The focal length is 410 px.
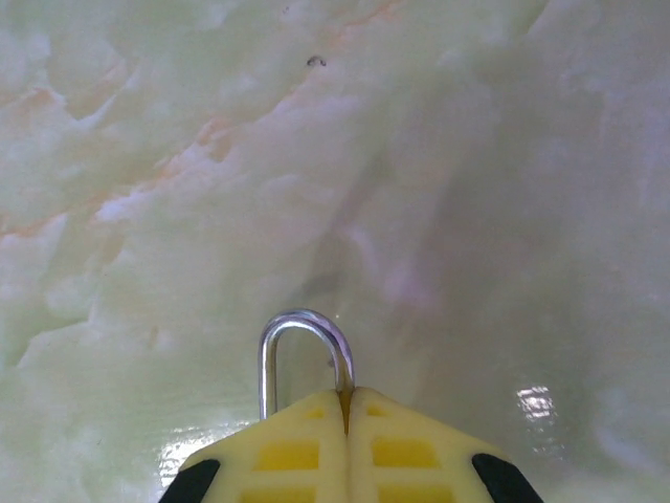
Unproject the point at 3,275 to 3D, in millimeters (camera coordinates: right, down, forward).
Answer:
(-93, 6, 112)

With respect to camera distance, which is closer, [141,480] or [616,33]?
[616,33]

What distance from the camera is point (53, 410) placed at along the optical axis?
0.371 ft

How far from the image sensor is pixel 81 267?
0.109 m

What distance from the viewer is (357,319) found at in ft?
0.327

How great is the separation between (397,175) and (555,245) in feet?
0.129

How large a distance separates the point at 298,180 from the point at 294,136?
0.011 metres

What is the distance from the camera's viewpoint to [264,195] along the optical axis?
0.329ft

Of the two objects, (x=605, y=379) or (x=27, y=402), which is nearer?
(x=605, y=379)

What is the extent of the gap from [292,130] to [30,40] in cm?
7.4

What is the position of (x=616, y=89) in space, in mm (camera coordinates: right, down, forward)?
(61, -36, 88)

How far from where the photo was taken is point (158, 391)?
0.108m

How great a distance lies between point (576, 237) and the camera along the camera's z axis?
0.091 metres

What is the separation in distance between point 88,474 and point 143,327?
4.7 cm

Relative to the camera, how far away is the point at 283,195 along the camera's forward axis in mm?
100

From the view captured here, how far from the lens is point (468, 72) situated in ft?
0.302
